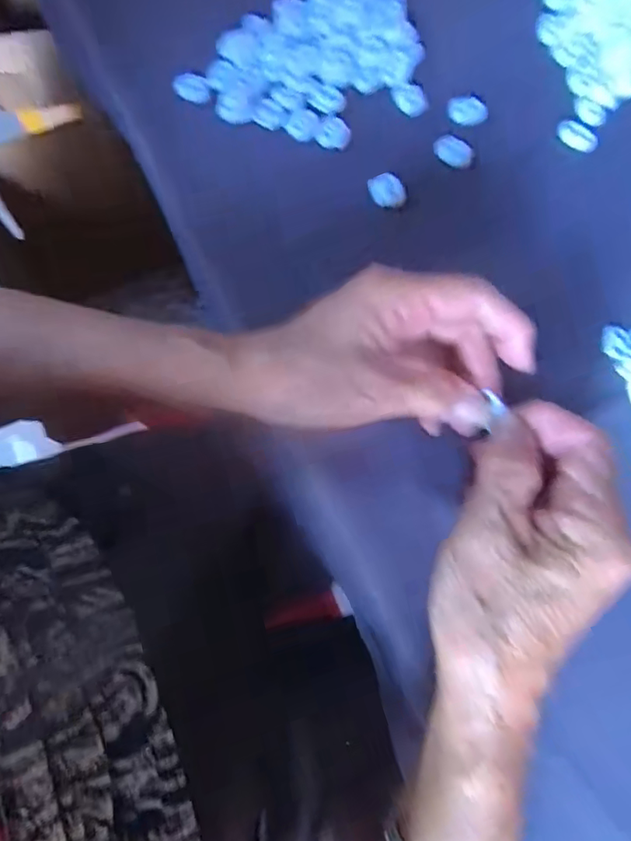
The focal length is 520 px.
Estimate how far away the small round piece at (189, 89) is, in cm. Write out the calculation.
Opposite edges: (173, 88), (210, 88)
Actual span ~ 2.6 cm
Span in the image = 210 - 173 = 37 px
Distance from the camera = focal length * actual span / span in the image = 520 * 2.6 / 37 = 36.5 cm
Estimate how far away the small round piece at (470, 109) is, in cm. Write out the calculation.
Opposite edges: (447, 111), (487, 111)
Actual span ~ 2.8 cm
Span in the image = 487 - 447 = 40 px
Distance from the camera = focal length * actual span / span in the image = 520 * 2.8 / 40 = 36.4 cm
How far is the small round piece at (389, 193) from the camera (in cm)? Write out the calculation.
Opposite edges: (368, 190), (406, 190)
Actual span ~ 2.5 cm
Span in the image = 406 - 368 = 38 px
Distance from the camera = focal length * actual span / span in the image = 520 * 2.5 / 38 = 34.2 cm
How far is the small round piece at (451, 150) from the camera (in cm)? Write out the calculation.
Opposite edges: (433, 152), (473, 152)
Actual span ~ 2.6 cm
Span in the image = 473 - 433 = 40 px
Distance from the camera = focal length * actual span / span in the image = 520 * 2.6 / 40 = 33.8 cm
